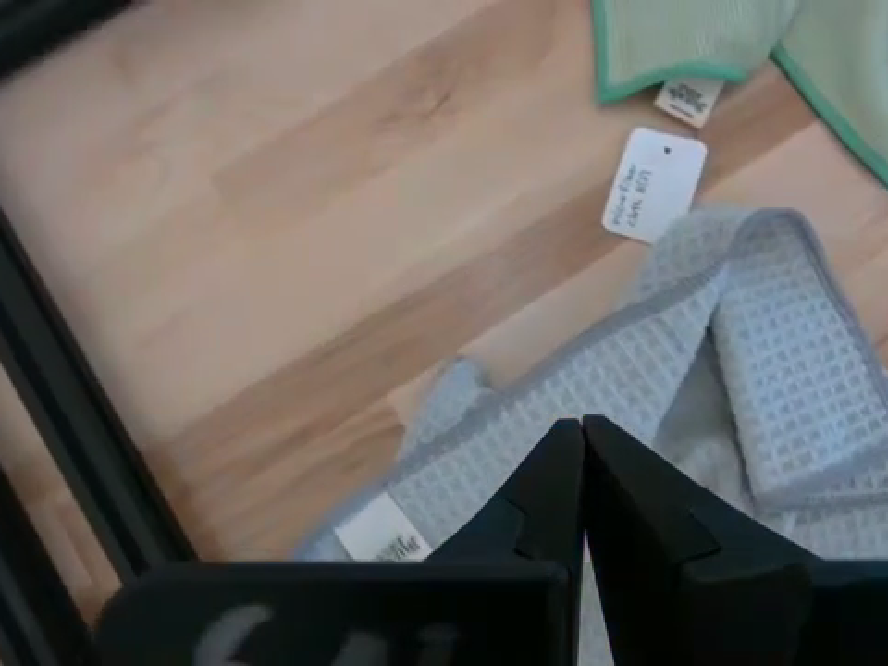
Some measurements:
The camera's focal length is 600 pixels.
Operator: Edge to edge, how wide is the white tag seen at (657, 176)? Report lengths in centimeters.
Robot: 3.6 cm
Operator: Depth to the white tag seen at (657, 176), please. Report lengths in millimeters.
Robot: 270 mm
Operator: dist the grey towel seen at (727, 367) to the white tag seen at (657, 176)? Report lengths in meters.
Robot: 0.093 m
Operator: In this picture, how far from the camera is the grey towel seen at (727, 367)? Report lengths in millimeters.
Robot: 239 mm
